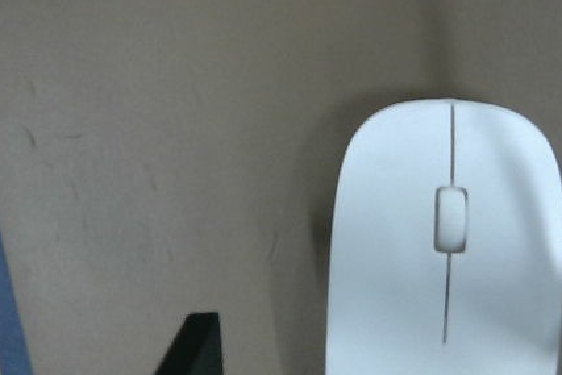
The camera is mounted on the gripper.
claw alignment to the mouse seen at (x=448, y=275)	right 1.0 cm and up 1.6 cm
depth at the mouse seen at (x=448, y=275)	15.0 cm
